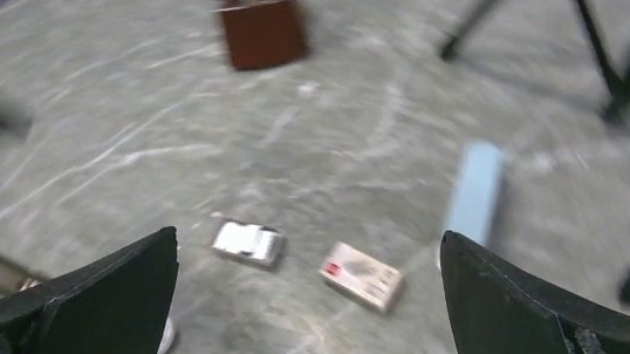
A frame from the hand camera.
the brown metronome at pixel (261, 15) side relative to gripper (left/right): Left
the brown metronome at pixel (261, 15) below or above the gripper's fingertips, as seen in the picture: Above
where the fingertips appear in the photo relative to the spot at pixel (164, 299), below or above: Above
